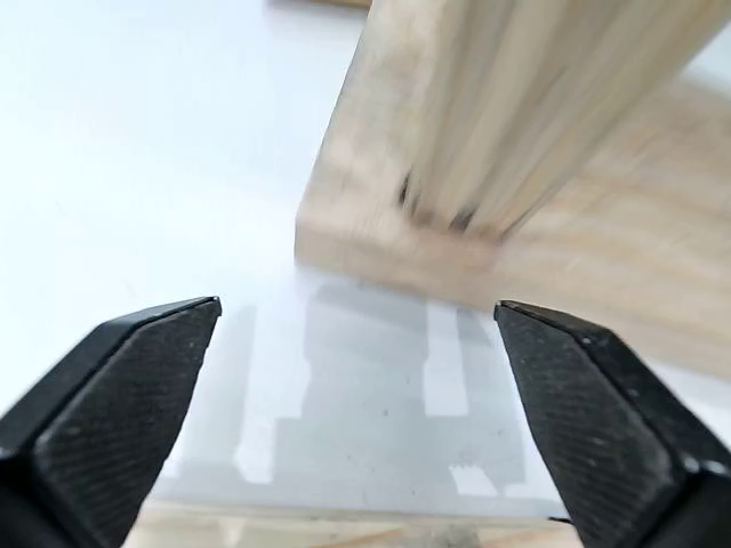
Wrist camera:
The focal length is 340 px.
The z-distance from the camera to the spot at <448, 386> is 116 millimetres.
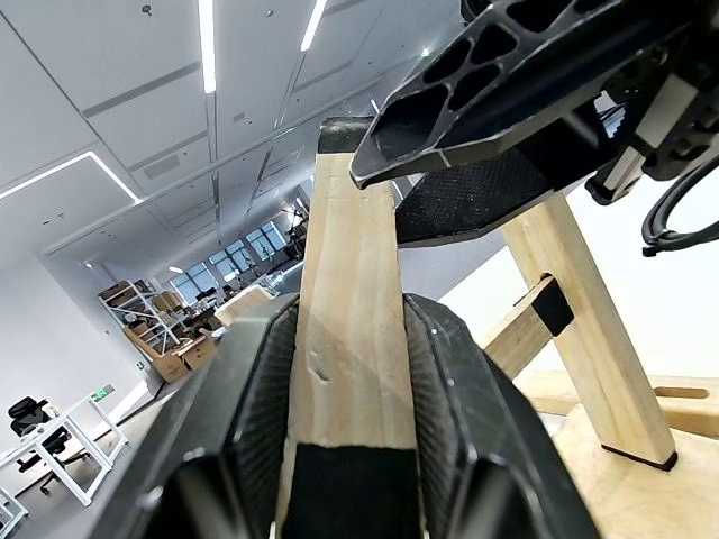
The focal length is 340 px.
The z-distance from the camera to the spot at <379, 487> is 64 millimetres.
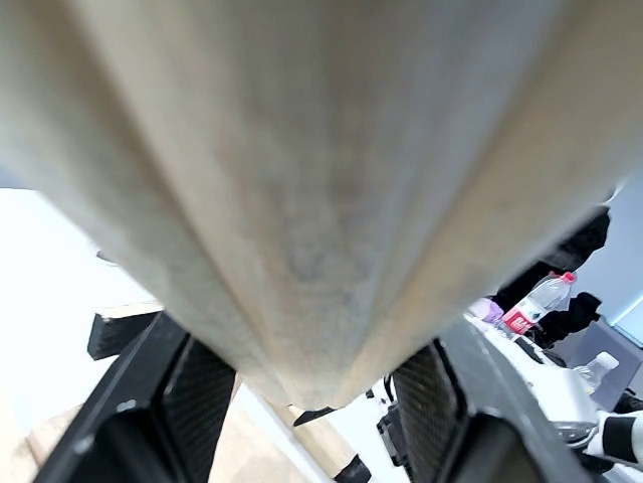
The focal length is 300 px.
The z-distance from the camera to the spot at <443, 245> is 44 millimetres.
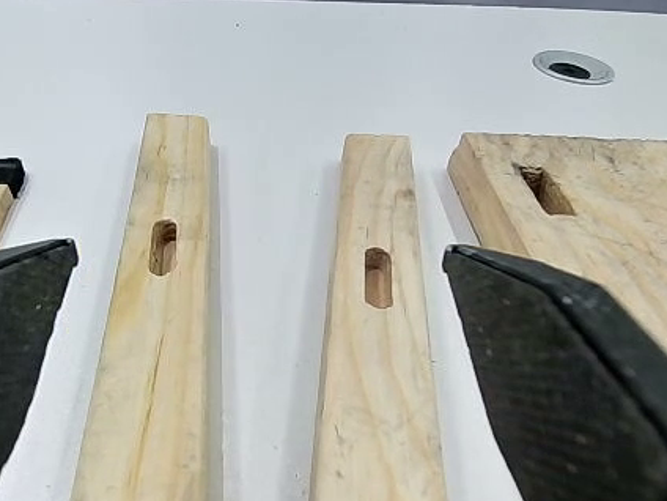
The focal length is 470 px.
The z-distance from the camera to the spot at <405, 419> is 146 millimetres.
